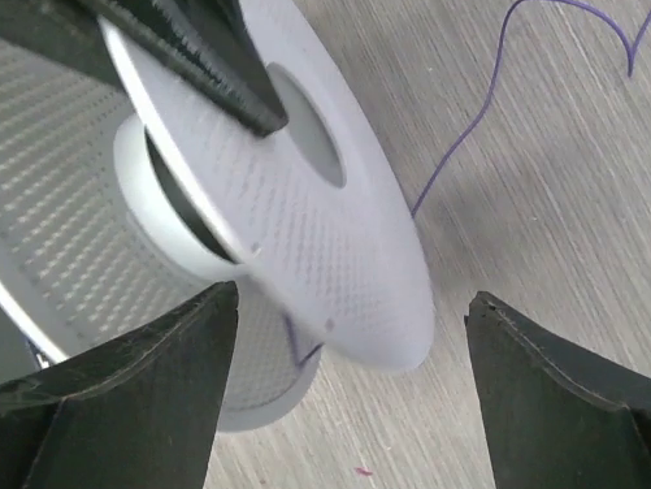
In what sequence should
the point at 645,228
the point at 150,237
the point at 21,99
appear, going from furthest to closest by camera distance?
the point at 645,228 > the point at 150,237 > the point at 21,99

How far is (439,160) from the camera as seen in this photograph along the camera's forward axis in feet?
0.97

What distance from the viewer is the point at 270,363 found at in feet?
0.68

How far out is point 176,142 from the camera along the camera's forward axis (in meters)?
0.11

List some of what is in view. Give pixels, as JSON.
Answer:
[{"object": "thin purple-dark wire", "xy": [500, 50]}]

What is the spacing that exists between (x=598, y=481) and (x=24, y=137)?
0.555 feet

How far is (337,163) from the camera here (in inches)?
8.60

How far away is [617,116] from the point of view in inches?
10.81

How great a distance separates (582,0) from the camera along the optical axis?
276mm

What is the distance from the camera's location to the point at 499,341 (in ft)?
0.37

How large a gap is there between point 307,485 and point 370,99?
241mm

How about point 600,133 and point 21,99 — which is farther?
point 600,133

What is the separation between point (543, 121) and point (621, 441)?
0.842 ft

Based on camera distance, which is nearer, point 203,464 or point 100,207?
point 203,464

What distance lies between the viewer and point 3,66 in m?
0.16

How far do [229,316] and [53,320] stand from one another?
45mm

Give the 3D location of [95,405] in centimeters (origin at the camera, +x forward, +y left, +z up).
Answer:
(7.4, 3.2, -2.3)

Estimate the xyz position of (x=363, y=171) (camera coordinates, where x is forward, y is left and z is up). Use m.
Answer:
(0.241, -0.018, 0.035)
